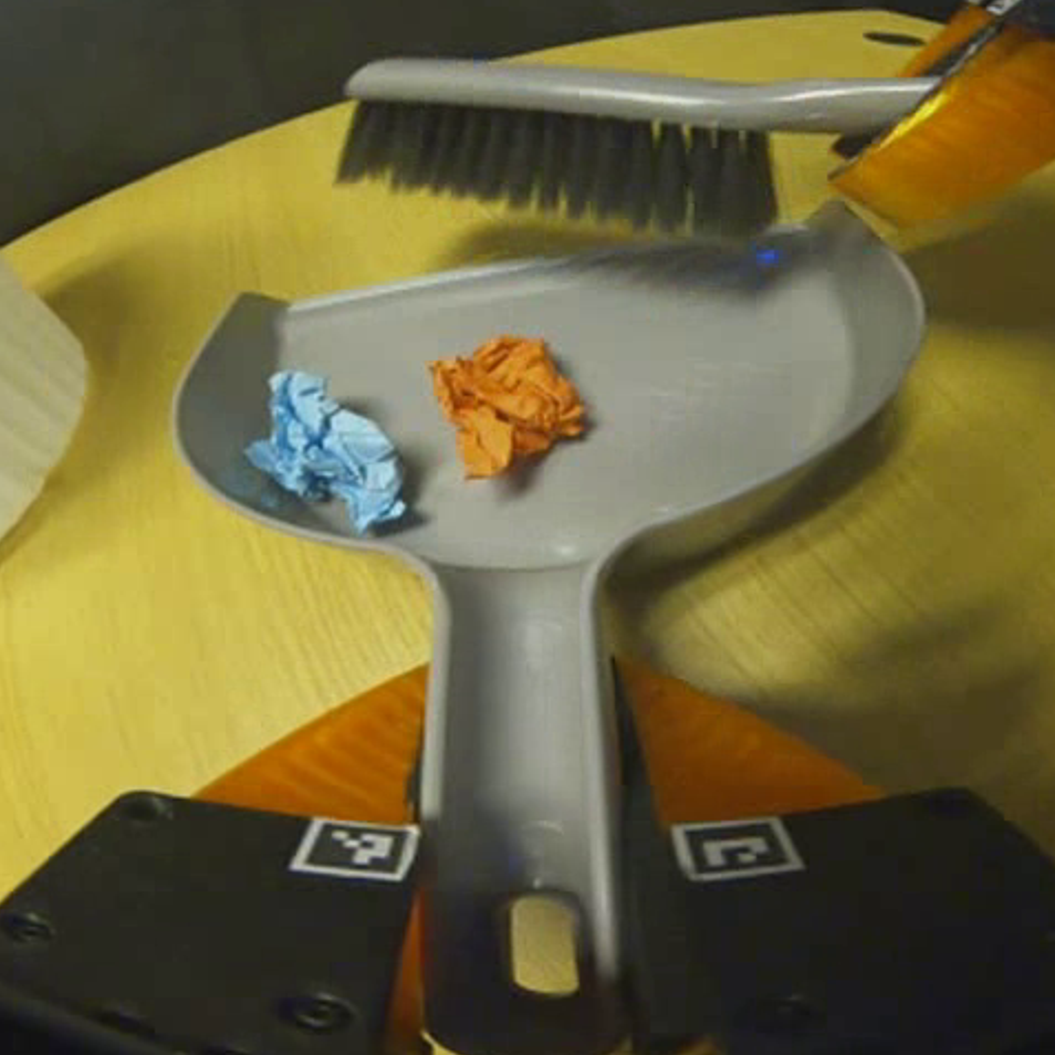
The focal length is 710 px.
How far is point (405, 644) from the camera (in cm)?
17.6
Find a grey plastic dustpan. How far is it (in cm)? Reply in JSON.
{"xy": [677, 392], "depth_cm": 20.9}
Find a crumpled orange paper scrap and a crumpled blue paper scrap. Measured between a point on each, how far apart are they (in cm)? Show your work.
Crumpled orange paper scrap: pixel (505, 401), depth ≈ 20.0 cm
Crumpled blue paper scrap: pixel (326, 447), depth ≈ 20.0 cm
Offset in the image plane ≈ 5.5 cm
Depth offset = 20.0 − 20.0 = 0.0 cm
Total distance = √(offset in the image plane² + depth offset²) = √(5.5² + 0.0²) = 5.5 cm
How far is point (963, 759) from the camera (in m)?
0.125
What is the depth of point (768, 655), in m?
0.157
